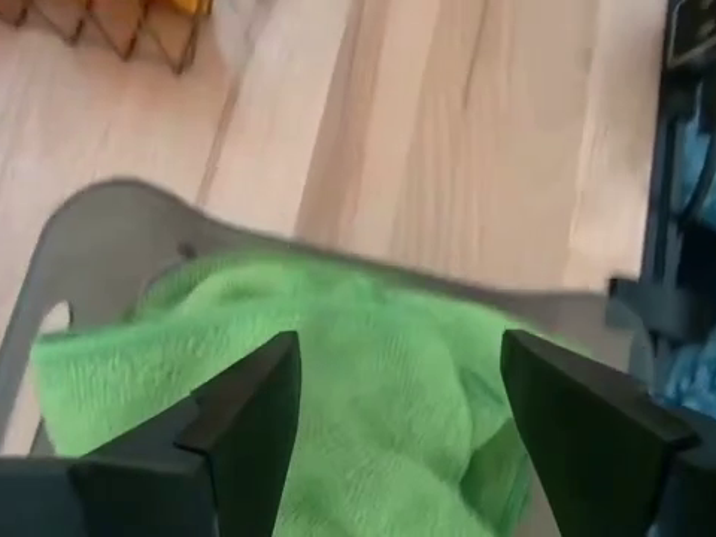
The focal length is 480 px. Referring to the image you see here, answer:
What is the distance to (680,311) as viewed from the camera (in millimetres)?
262

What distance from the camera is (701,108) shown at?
0.265 meters

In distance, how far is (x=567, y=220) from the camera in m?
0.264

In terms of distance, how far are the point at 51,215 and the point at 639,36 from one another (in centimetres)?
33.7

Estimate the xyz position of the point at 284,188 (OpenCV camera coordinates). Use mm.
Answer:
(-36, -39, 235)

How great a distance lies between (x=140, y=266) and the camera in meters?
0.216

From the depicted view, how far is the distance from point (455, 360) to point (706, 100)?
218 millimetres

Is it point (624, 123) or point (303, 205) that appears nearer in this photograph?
point (303, 205)

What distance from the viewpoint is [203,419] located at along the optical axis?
67 mm

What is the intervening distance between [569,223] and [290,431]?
0.219 m

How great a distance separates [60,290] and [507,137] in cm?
23.3

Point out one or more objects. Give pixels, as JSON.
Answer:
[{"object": "green towel", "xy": [366, 390]}]

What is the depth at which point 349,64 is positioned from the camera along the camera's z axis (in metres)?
0.252

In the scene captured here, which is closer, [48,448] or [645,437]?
[645,437]

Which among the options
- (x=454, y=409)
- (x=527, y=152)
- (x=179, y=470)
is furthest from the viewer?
(x=527, y=152)

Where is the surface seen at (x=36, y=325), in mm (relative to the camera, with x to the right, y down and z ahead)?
(-137, 25, 204)

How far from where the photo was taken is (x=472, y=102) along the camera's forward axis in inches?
10.37

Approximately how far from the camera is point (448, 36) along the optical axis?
0.874 ft
